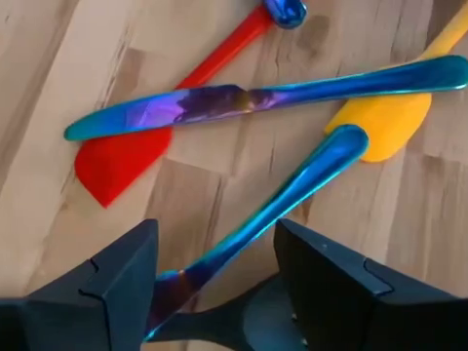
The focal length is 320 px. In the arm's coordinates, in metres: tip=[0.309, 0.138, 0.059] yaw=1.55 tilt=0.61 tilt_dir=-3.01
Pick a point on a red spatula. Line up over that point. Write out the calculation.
Red spatula: pixel (156, 132)
Spot straight below the gripper: (223, 239)
Gap right in the picture ≈ -0.037 m
Gap up in the picture ≈ 0.060 m
Picture right, in the arm's axes = (cos(yaw), sin(yaw)) = (cos(1.55), sin(1.55)) = (0.021, 1.000)
Picture up, in the arm's axes = (-sin(yaw), cos(yaw)) = (-1.000, 0.021)
Move = gap right · picture right + gap up · picture up = -0.037 · (0.021, 1.000) + 0.060 · (-1.000, 0.021) = (-0.061, -0.036) m
Target = tip + move = (0.309, 0.138) + (-0.061, -0.036) = (0.248, 0.102) m
Distance to move = √((-0.061)² + (-0.036)²) = 0.071 m
Lined up before moving (within 0.02 m)? 0.071 ≥ 0.02, so no
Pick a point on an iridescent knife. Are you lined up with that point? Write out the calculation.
Iridescent knife: pixel (264, 97)
Spot straight below the gripper: (223, 239)
Gap right in the picture ≈ 0.024 m
Gap up in the picture ≈ 0.079 m
Picture right, in the arm's axes = (cos(yaw), sin(yaw)) = (cos(1.55), sin(1.55)) = (0.021, 1.000)
Picture up, in the arm's axes = (-sin(yaw), cos(yaw)) = (-1.000, 0.021)
Move = gap right · picture right + gap up · picture up = 0.024 · (0.021, 1.000) + 0.079 · (-1.000, 0.021) = (-0.078, 0.026) m
Target = tip + move = (0.309, 0.138) + (-0.078, 0.026) = (0.231, 0.164) m
Distance to move = √((-0.078)² + 0.026²) = 0.082 m
Lined up (within 0.02 m)? 0.082 ≥ 0.02, so no
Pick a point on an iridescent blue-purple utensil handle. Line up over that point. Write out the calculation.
Iridescent blue-purple utensil handle: pixel (283, 199)
Spot straight below the gripper: (223, 239)
Gap right in the picture ≈ 0.032 m
Gap up in the picture ≈ 0.021 m
Picture right, in the arm's axes = (cos(yaw), sin(yaw)) = (cos(1.55), sin(1.55)) = (0.021, 1.000)
Picture up, in the arm's axes = (-sin(yaw), cos(yaw)) = (-1.000, 0.021)
Move = gap right · picture right + gap up · picture up = 0.032 · (0.021, 1.000) + 0.021 · (-1.000, 0.021) = (-0.020, 0.032) m
Target = tip + move = (0.309, 0.138) + (-0.020, 0.032) = (0.289, 0.170) m
Distance to move = √((-0.020)² + 0.032²) = 0.038 m
Lined up before moving (within 0.02 m)? 0.038 ≥ 0.02, so no
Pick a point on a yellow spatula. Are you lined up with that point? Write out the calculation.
Yellow spatula: pixel (396, 107)
Spot straight below the gripper: (223, 239)
Gap right in the picture ≈ 0.098 m
Gap up in the picture ≈ 0.072 m
Picture right, in the arm's axes = (cos(yaw), sin(yaw)) = (cos(1.55), sin(1.55)) = (0.021, 1.000)
Picture up, in the arm's axes = (-sin(yaw), cos(yaw)) = (-1.000, 0.021)
Move = gap right · picture right + gap up · picture up = 0.098 · (0.021, 1.000) + 0.072 · (-1.000, 0.021) = (-0.070, 0.100) m
Target = tip + move = (0.309, 0.138) + (-0.070, 0.100) = (0.239, 0.238) m
Distance to move = √((-0.070)² + 0.100²) = 0.122 m
Lined up (within 0.02 m)? 0.122 ≥ 0.02, so no
